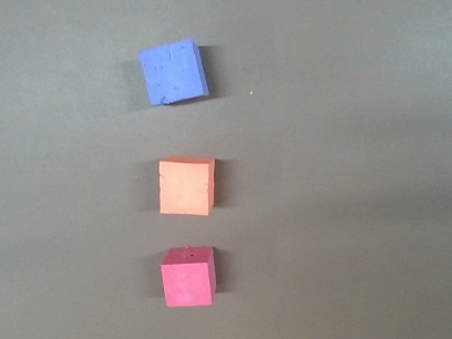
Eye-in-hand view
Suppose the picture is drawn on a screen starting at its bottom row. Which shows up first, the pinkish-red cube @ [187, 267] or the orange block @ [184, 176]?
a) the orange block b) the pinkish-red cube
b
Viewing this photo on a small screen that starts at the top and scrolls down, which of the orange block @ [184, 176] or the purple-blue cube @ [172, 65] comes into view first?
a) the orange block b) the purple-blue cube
b
